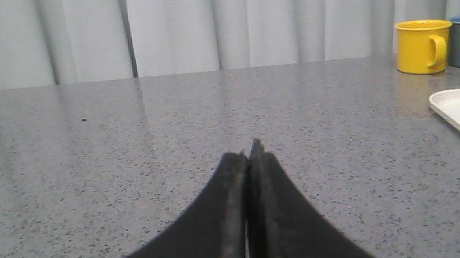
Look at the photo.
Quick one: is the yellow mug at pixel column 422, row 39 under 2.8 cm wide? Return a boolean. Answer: false
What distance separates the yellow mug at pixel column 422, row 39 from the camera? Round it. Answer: 55 cm
